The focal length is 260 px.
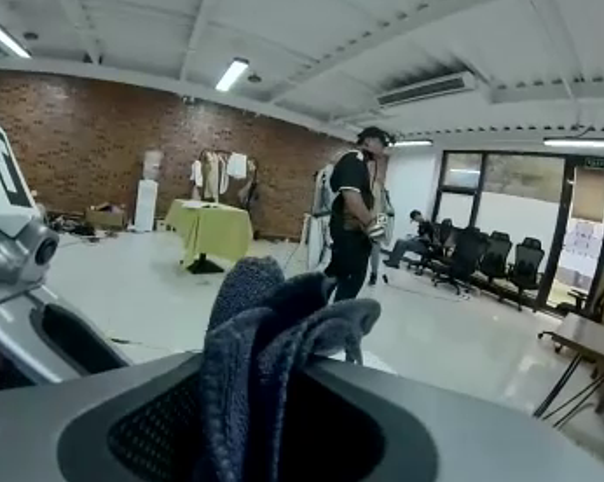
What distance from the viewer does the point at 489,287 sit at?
4.156 meters

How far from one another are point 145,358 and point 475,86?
3985 mm

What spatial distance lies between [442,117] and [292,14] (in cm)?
316.3

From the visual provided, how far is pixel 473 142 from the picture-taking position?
448.7cm

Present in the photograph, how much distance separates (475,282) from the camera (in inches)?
168.48

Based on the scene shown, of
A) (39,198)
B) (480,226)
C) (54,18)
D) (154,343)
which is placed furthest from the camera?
(480,226)

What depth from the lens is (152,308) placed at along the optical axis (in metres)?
1.752

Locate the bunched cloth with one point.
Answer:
(259,346)

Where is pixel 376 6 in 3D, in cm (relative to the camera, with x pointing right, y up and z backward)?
(79.2, 217.6, -197.8)

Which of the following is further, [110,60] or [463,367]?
[110,60]

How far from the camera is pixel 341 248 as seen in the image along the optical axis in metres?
1.892

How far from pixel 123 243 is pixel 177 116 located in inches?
94.54

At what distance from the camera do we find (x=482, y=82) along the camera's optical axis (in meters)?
2.677

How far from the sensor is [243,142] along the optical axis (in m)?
4.545

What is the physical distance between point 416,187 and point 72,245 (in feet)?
20.110

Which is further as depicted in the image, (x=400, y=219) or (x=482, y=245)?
(x=400, y=219)

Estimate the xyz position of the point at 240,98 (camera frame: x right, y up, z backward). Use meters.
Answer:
(-1.059, 2.583, -4.295)

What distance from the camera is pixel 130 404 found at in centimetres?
6.0
